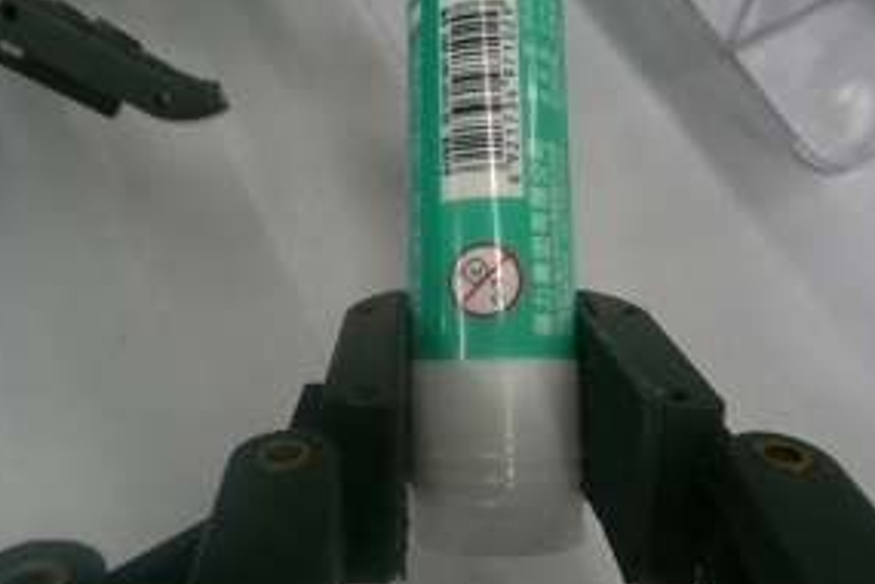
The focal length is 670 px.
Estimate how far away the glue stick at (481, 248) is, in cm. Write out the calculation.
Actual size ≈ 2.2 cm
Edge pixels: (414, 249), (570, 248)
Size in pixels = √((570 − 414)² + (249 − 248)²) = 156 px
Distance = focal length × actual size / size in pixels = 670 × 2.2 / 156 = 9.4 cm
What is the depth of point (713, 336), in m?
0.160
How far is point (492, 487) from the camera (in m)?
0.084
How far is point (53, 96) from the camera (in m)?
0.205
